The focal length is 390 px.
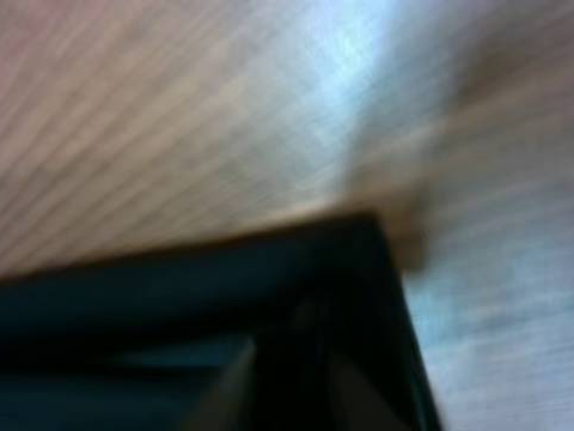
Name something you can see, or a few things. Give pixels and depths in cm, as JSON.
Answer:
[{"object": "dark hem", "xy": [153, 299], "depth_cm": 17.3}]

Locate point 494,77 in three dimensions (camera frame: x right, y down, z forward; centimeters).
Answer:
(5.7, -3.8, 10.5)

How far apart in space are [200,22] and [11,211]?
13.9 centimetres

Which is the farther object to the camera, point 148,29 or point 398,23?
point 148,29

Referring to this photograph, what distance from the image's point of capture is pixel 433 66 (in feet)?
0.36

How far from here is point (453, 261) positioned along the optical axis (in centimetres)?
13.1

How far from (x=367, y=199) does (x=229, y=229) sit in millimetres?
56

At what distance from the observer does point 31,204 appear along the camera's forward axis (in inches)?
7.20

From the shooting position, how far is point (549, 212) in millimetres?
115

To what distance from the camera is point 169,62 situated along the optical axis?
13.2 cm

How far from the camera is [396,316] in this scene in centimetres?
14.0

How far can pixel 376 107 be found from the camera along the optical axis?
0.12m

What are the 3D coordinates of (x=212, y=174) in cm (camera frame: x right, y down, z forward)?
(-2.8, -1.5, 14.6)

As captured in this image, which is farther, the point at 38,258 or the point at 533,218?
the point at 38,258

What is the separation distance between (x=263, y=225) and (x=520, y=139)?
0.292 feet

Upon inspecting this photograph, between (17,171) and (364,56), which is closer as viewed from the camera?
(364,56)

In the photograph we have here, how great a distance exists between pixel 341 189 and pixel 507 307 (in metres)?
0.07

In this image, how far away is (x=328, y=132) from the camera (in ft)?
0.41
